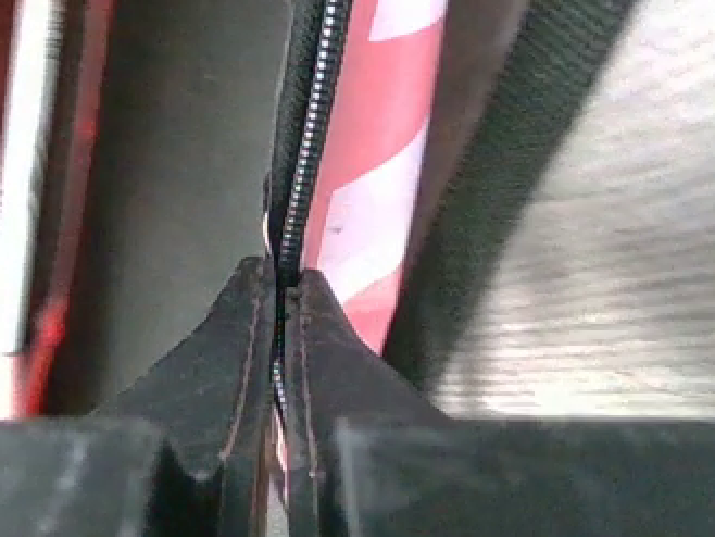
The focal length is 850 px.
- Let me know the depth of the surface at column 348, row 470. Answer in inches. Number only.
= 1.5
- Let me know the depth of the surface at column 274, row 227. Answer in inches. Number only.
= 5.4
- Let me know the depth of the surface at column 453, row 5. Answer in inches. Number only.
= 6.7
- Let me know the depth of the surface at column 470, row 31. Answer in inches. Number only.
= 6.6
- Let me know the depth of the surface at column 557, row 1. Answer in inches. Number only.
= 5.8
